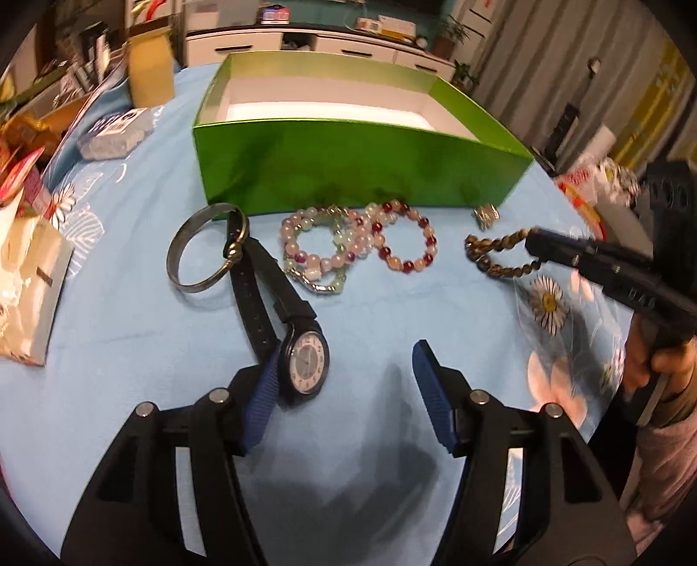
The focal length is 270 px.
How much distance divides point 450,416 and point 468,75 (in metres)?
2.936

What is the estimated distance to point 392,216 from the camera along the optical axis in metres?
0.194

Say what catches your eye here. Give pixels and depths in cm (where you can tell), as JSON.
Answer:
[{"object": "black wristwatch", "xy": [301, 357], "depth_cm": 10.7}, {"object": "yellow container", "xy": [150, 74]}, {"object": "brown wooden bead bracelet", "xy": [497, 257]}, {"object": "open green box", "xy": [349, 161], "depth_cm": 15.5}, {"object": "white packet", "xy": [113, 135]}, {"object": "metal bangle", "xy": [205, 248]}]

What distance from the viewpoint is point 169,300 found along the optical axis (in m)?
0.129

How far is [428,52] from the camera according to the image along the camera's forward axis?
1.550 meters

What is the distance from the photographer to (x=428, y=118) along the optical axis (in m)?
0.322

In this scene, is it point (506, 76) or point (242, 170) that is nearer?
point (242, 170)

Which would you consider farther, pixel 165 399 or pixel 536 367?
pixel 536 367

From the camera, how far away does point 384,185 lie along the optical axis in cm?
18.2

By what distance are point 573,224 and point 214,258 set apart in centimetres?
47.0

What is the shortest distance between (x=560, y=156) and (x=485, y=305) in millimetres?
2296

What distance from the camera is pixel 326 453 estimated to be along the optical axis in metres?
0.108

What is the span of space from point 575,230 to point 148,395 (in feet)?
1.683

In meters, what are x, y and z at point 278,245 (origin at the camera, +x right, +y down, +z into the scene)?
(-0.045, -0.020, 0.165)

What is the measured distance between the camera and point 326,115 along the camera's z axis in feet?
0.890

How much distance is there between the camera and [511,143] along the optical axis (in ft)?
0.682

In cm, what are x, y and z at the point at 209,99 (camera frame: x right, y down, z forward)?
(-9.3, -11.8, 13.3)

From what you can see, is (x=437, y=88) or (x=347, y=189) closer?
(x=347, y=189)
